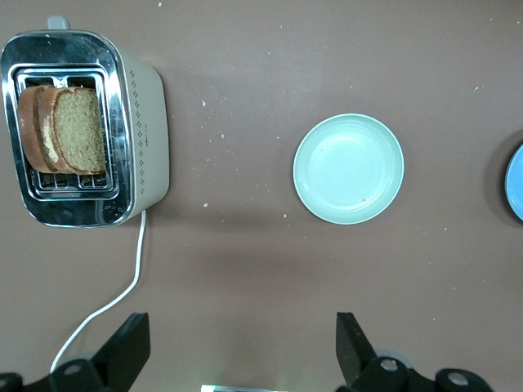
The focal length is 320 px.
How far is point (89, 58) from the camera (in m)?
0.38
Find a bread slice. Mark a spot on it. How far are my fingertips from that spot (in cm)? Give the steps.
Where the fingertips would meet: at (244, 319), depth ≈ 16.4 cm
Bread slice: at (68, 110), depth ≈ 36.6 cm
Ahead = object depth - fingertip depth = 36.6 - 16.4 = 20.2 cm
Right of the fingertips ≈ -21.8 cm
Down from the fingertips ≈ -16.6 cm
Straight-line distance = √(ahead² + right² + down²) = √(20.2² + (-21.8)² + (-16.6)²) = 34.0 cm
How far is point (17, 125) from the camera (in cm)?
39.2
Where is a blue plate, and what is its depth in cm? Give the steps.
Position in the image: (349, 165)
Edges: (348, 113), (348, 224)
Apparent span = 224 - 113 = 111 px
Physical span ≈ 19.9 cm
Depth = focal length × physical span / apparent span = 320 × 19.9 / 111 = 57.4 cm
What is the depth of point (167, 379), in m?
0.67
